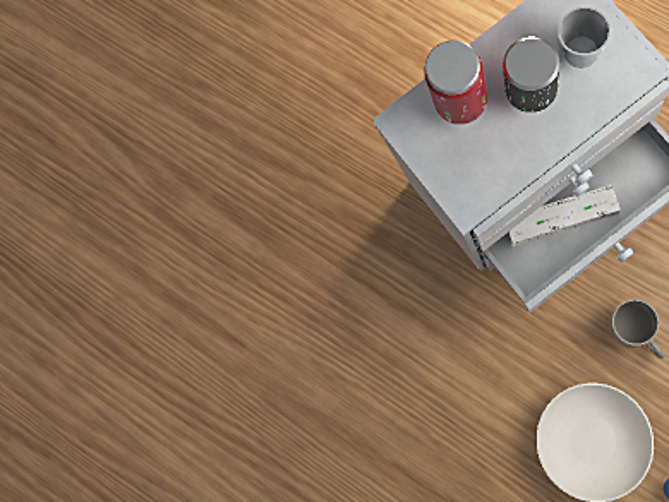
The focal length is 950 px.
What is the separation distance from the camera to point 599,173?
152.4 centimetres

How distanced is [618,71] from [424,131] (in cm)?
28.6

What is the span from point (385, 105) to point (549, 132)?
54.9 centimetres

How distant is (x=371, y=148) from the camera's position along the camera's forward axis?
179.5 cm

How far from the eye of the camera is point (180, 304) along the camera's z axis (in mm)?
1828

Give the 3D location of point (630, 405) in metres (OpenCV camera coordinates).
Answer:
(0.502, 0.262, 1.598)

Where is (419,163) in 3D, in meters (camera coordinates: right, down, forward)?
(0.121, -0.124, 1.338)

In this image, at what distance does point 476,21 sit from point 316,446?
85.1 cm

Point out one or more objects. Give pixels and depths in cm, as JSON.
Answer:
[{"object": "jar", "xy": [457, 81], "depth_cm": 119.1}]

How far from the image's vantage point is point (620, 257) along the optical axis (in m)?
1.46

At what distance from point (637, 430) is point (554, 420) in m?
0.14

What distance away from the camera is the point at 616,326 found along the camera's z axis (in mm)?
1652

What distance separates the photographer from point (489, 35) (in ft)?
4.41

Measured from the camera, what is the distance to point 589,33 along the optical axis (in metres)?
1.30

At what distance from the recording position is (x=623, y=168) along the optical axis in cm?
151.7
